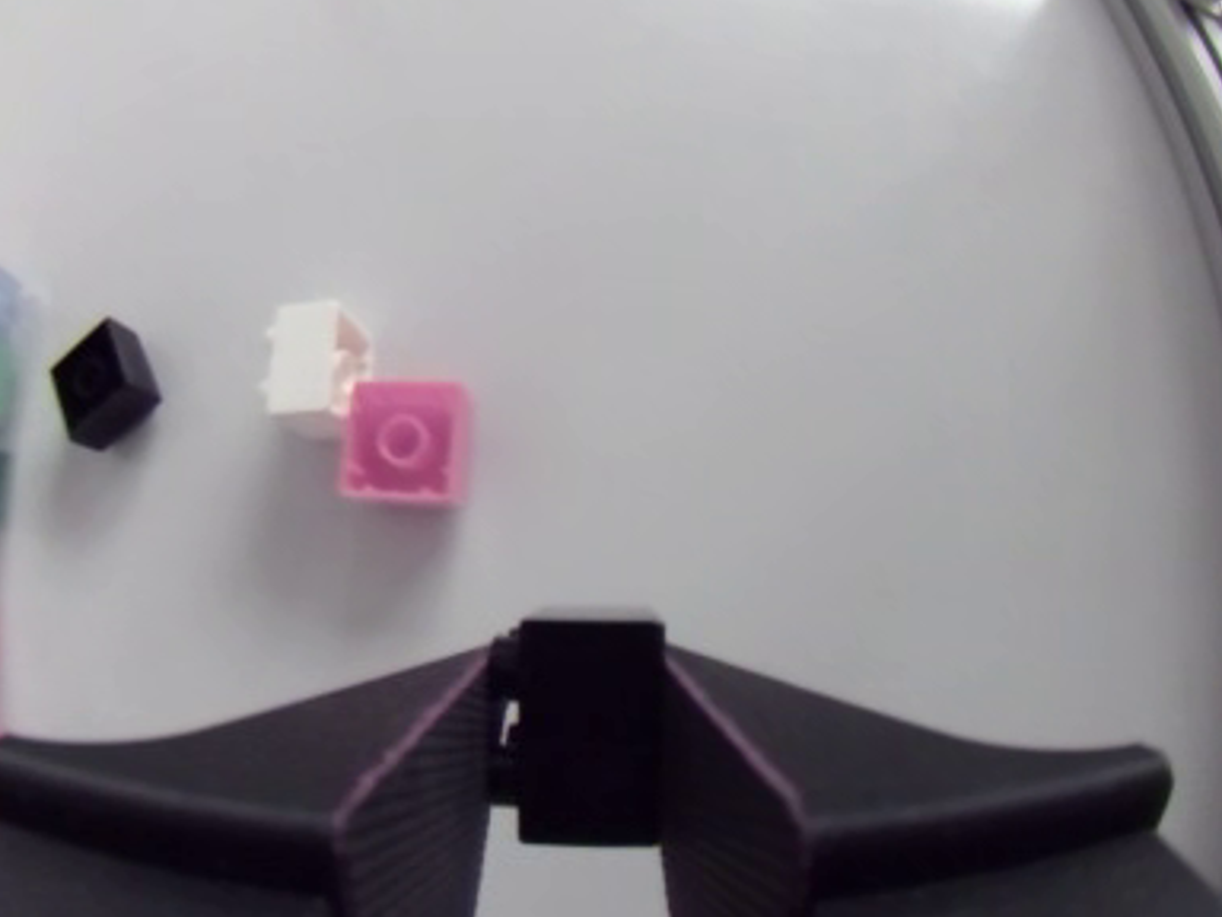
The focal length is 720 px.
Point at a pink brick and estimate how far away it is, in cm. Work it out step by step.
Pixel: (405, 440)
Edges: (402, 501), (407, 383)
Size in pixels = √((407 − 402)² + (501 − 383)²) = 118 px
Real size ≈ 3.2 cm
Depth = focal length × real size / size in pixels = 720 × 3.2 / 118 = 19.5 cm
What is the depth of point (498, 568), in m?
0.20
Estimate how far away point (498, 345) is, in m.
0.21
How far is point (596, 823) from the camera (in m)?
0.09
